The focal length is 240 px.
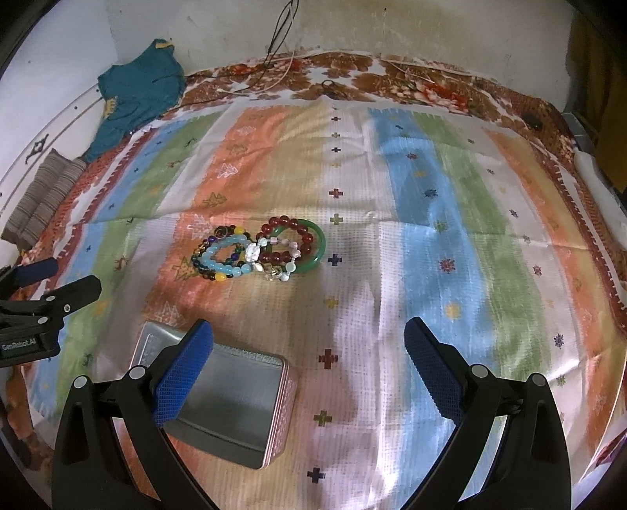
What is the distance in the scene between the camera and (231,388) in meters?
0.201

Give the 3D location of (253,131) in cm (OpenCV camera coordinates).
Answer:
(-12.4, -26.1, 44.5)

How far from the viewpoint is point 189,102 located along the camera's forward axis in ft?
2.010

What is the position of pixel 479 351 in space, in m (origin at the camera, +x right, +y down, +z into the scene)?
(0.184, 0.105, 0.205)

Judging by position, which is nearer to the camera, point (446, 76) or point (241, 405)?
point (241, 405)

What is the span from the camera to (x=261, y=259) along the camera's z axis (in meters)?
0.273

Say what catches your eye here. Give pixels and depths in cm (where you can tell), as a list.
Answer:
- striped cloth (431, 235): 28.3 cm
- green bangle (320, 252)

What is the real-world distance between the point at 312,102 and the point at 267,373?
582mm

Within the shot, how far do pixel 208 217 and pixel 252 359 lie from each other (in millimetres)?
222

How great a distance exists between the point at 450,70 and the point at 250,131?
2.489 feet

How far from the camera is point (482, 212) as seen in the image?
1.012 ft

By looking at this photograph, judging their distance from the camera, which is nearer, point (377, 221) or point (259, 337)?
point (259, 337)

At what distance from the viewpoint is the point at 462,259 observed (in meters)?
0.263

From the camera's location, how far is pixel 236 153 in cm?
40.8

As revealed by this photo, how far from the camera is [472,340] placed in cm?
21.3

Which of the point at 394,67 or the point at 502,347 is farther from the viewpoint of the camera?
the point at 394,67

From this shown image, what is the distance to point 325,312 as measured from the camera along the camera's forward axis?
0.241 m

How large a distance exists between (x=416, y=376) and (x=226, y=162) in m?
0.433
